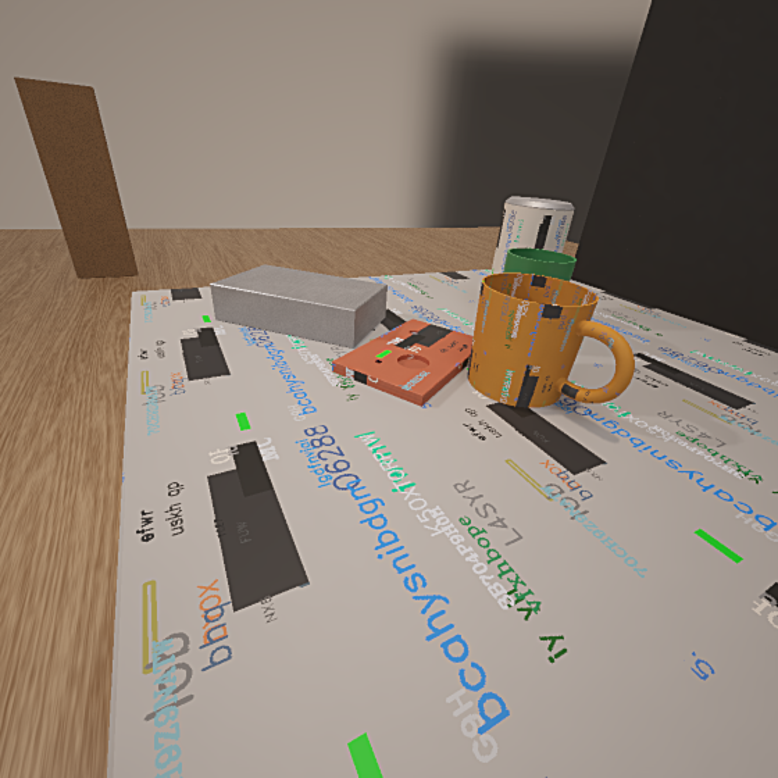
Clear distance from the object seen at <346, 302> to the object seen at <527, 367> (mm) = 100
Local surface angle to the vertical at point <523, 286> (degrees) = 2
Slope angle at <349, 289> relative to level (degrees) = 0
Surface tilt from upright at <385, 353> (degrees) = 89
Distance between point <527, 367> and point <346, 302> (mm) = 165
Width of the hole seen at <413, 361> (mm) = 26
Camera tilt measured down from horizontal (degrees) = 30
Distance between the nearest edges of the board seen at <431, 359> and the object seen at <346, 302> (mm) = 12
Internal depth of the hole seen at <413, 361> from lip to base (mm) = 4
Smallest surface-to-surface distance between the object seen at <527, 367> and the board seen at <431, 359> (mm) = 4
